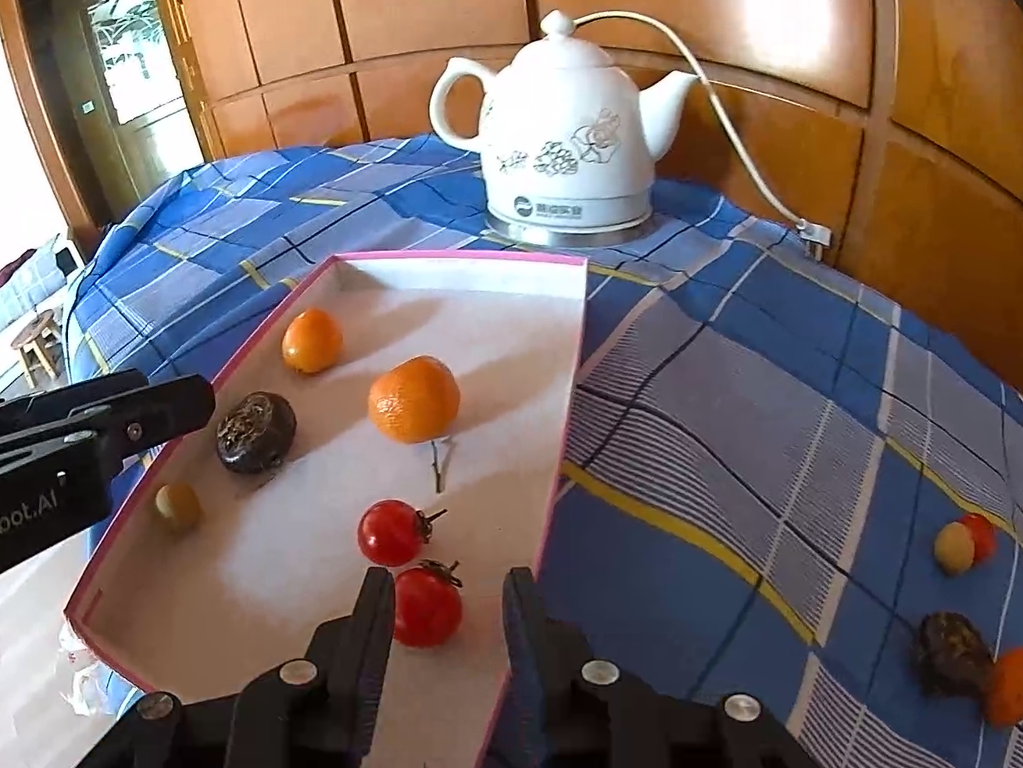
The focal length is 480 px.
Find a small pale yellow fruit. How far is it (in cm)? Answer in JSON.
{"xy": [177, 505], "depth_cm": 20.0}
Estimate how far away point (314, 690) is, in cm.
7.2
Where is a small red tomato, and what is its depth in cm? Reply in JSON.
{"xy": [429, 604], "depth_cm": 15.2}
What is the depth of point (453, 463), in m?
0.218
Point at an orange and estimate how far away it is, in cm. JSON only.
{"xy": [412, 403], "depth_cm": 20.5}
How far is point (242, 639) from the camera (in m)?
0.172
